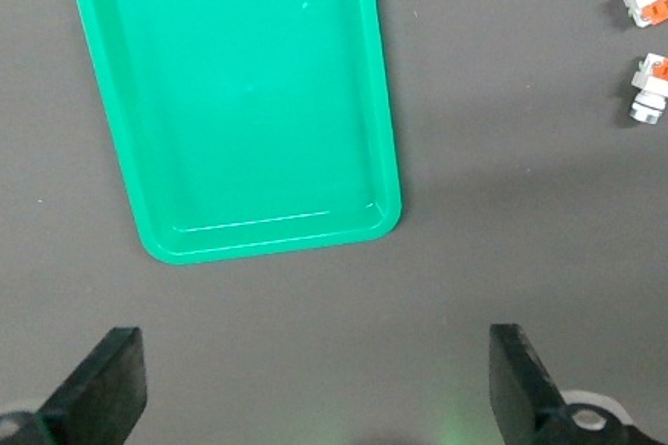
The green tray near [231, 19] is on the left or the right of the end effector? left
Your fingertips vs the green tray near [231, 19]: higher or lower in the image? lower
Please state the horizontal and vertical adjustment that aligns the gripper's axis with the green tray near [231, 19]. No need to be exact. 108 millimetres to the left, then 142 millimetres up
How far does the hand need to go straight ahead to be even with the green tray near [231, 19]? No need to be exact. ~407 millimetres
